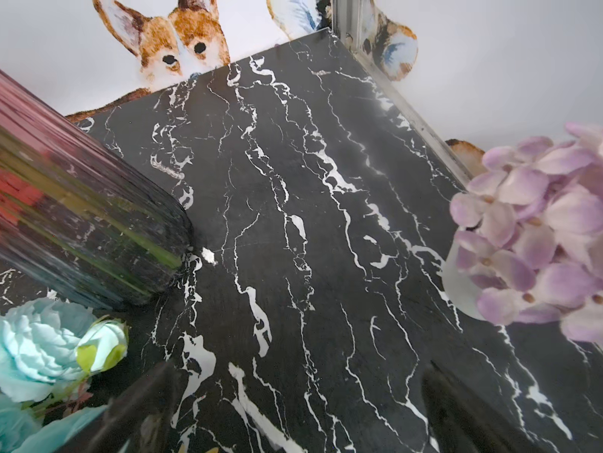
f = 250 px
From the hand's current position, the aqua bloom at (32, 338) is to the left.
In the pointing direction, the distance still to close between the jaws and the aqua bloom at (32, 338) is 47 millimetres.
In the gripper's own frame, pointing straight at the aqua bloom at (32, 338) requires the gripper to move down.
